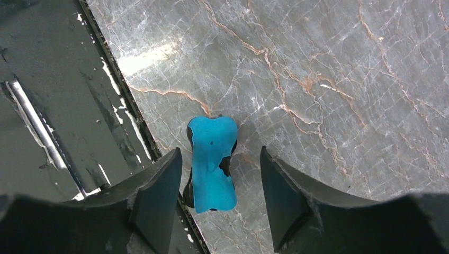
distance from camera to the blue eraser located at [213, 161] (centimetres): 16.6
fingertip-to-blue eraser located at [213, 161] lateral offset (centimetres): left: 0.6
